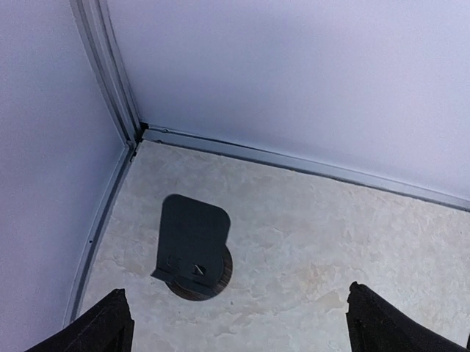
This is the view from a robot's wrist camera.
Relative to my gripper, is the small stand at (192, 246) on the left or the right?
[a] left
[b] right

[a]

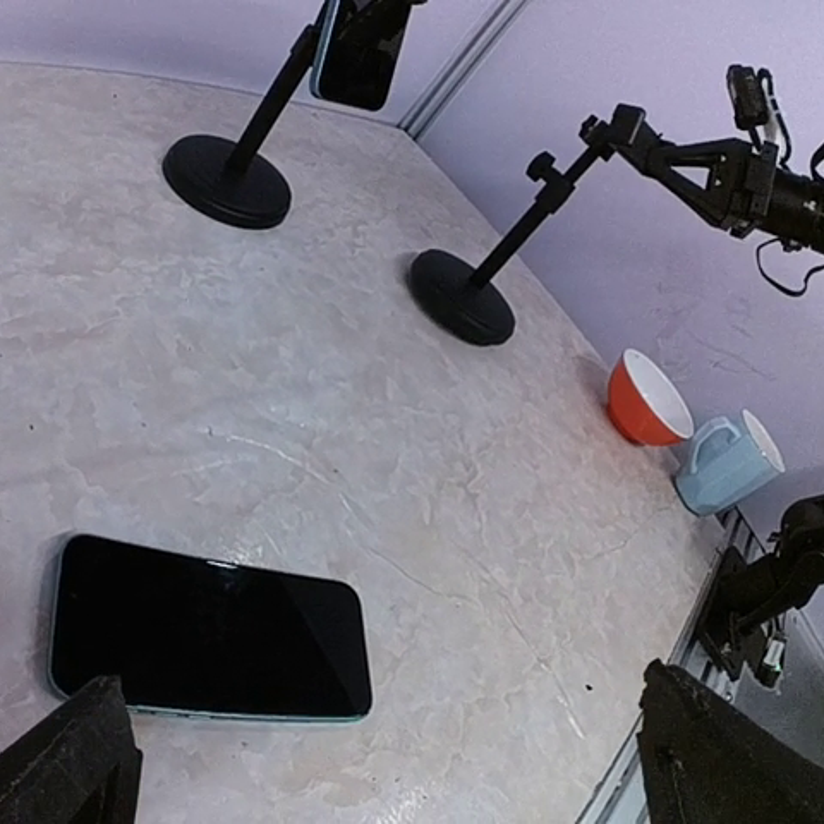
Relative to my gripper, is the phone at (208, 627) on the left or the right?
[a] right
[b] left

[b]

